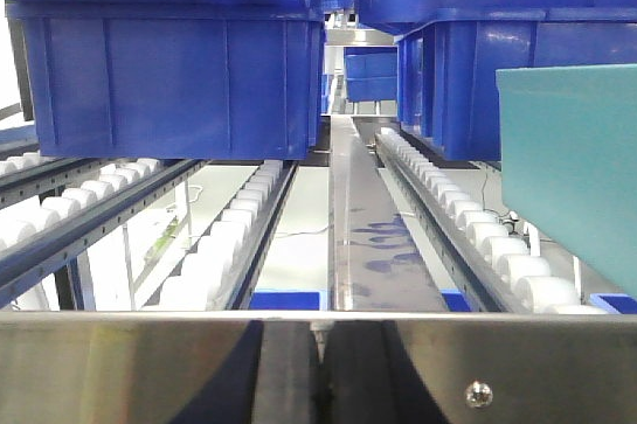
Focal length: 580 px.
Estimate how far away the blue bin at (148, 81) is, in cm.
66.8
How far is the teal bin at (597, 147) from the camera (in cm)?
30.0
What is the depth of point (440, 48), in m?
0.692
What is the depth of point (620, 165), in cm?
27.8
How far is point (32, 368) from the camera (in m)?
0.187
